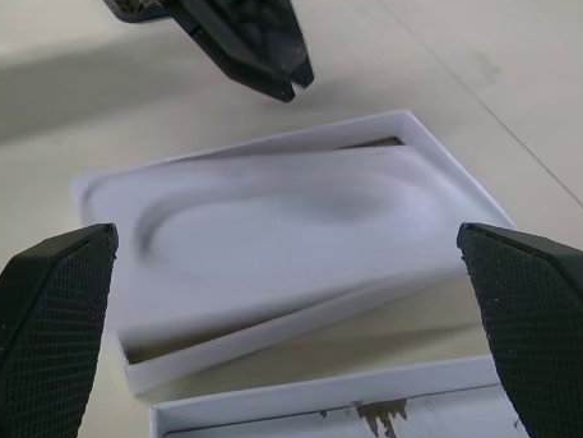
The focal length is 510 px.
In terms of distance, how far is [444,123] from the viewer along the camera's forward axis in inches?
12.15

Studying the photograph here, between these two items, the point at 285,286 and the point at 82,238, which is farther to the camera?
the point at 285,286

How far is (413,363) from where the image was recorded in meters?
0.202

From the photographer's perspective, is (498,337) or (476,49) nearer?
(498,337)

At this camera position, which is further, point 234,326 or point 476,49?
point 476,49

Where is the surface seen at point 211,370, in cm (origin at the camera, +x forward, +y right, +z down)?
(18.4, -2.9, 5.5)

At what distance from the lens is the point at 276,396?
0.561 ft

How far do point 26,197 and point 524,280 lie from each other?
211mm

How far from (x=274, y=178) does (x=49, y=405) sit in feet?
0.611

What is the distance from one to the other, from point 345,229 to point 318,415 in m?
0.083

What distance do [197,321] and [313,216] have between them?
7.4 centimetres

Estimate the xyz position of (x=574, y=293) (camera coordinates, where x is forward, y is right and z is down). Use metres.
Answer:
(0.072, 0.039, 0.010)

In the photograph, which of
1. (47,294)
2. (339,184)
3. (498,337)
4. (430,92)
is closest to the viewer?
(47,294)

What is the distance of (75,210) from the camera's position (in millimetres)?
217

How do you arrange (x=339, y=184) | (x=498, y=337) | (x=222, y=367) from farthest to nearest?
(x=339, y=184) > (x=222, y=367) > (x=498, y=337)

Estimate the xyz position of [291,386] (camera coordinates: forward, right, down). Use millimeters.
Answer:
(170, 0, 56)

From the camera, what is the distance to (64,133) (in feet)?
0.824

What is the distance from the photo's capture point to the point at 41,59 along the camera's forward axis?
29.1 cm

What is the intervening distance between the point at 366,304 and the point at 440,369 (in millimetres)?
37

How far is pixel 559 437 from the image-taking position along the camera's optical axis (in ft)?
0.247

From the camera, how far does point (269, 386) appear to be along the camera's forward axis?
0.185 metres

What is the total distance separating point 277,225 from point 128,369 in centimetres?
9.1

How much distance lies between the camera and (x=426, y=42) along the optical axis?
369 millimetres
